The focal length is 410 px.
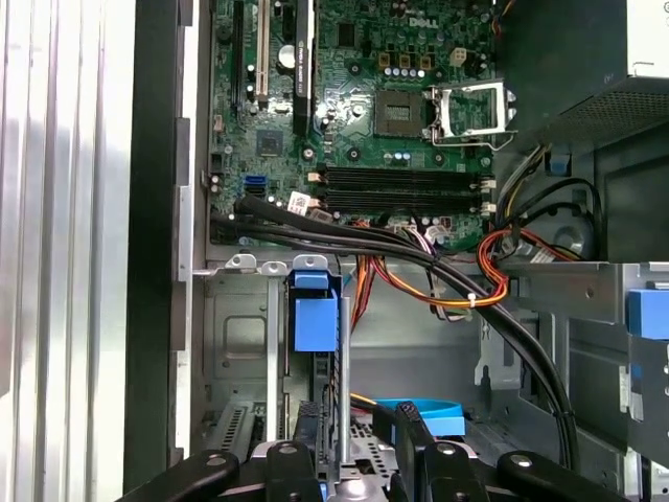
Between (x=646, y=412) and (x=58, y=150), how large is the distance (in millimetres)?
444

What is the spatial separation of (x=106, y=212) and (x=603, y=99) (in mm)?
378

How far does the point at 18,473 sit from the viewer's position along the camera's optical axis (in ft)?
1.097

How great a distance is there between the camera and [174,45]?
187 millimetres

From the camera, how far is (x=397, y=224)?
33.7 centimetres

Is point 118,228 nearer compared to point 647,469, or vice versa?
point 647,469

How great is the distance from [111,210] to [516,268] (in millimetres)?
332

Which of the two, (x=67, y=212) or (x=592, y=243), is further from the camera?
(x=592, y=243)

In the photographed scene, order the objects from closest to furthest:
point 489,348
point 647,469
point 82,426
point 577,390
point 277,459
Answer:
1. point 277,459
2. point 647,469
3. point 577,390
4. point 489,348
5. point 82,426

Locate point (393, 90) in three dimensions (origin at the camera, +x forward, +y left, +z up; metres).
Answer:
(0.356, -0.051, 0.143)

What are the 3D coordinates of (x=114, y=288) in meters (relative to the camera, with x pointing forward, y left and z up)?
(0.343, 0.184, -0.027)

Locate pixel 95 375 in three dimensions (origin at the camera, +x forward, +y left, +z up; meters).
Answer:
(0.341, 0.199, -0.100)

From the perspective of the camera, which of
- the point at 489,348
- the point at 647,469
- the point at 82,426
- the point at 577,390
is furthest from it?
the point at 82,426

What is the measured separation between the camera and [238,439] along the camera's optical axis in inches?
10.68

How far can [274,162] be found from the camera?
1.129ft

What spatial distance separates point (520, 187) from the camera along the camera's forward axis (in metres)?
0.371

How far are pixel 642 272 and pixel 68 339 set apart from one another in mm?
409

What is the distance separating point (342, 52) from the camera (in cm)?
35.4

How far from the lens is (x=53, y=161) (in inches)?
13.47

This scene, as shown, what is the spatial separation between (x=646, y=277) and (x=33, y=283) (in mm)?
433

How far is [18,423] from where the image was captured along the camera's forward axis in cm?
33.5

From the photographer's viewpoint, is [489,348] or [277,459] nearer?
[277,459]

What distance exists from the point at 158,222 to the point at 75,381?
0.239 metres
